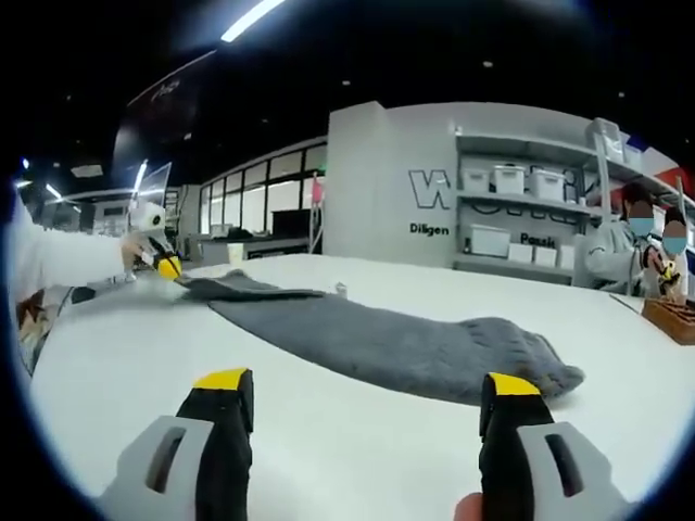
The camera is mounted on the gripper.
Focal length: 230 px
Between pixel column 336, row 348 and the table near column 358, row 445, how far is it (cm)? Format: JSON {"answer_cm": 13.3}
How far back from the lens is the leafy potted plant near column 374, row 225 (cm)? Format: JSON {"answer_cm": null}
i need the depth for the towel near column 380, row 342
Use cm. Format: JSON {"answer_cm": 27.8}
